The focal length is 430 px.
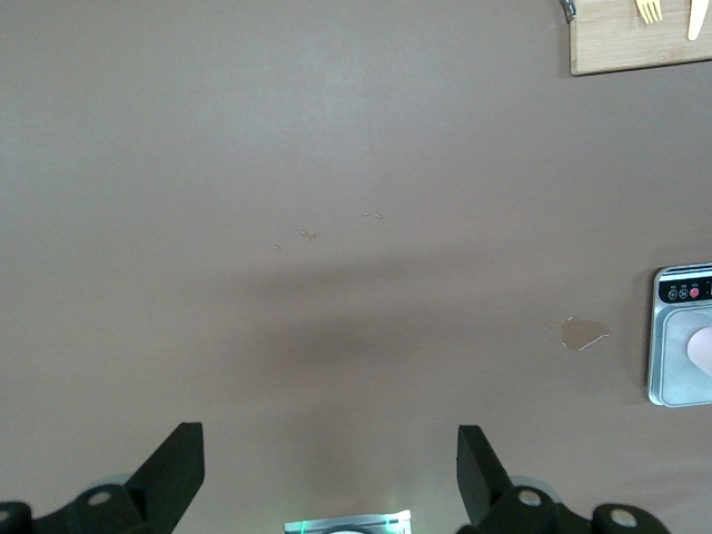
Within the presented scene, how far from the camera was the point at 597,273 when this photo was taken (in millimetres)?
578

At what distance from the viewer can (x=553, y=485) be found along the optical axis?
2.142 feet

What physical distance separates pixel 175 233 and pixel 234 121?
15.9 cm

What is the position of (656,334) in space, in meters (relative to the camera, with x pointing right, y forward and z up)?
(0.402, 0.577, -0.084)

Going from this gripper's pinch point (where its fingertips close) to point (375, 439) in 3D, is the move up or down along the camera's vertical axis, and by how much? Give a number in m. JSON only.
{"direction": "down", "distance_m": 0.182}

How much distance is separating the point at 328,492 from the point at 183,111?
0.564 meters

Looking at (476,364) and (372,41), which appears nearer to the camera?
(372,41)

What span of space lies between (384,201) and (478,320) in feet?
0.682

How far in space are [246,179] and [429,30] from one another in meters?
0.282

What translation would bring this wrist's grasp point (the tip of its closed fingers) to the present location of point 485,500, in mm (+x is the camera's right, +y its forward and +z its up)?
(44, -49, 1)

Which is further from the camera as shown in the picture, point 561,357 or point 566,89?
point 561,357

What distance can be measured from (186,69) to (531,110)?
418mm

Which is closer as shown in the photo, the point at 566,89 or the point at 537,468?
the point at 566,89

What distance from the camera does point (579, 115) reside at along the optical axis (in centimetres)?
52.9

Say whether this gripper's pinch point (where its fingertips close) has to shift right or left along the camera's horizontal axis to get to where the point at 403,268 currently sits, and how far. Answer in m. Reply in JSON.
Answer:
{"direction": "right", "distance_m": 0.068}

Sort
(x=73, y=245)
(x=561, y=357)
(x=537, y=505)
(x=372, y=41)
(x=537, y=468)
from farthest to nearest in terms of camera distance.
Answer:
(x=537, y=468)
(x=561, y=357)
(x=73, y=245)
(x=372, y=41)
(x=537, y=505)

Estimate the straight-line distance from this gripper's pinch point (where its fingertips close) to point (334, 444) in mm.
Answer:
499

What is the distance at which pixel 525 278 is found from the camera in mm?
577

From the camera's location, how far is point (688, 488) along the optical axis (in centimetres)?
66.2

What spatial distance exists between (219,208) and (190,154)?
73 mm

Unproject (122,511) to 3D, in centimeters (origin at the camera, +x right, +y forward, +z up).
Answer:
(-5.5, 9.9, -5.6)

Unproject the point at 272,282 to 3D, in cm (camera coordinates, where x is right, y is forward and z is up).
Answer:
(-11.5, 56.7, -1.3)

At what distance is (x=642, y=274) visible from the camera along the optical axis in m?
0.580

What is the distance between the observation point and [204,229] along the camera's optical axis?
1.800 ft

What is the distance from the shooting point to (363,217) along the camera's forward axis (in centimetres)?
55.1

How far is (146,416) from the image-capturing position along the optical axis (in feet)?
1.988

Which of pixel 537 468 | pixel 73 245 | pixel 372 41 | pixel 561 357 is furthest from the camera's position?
pixel 537 468
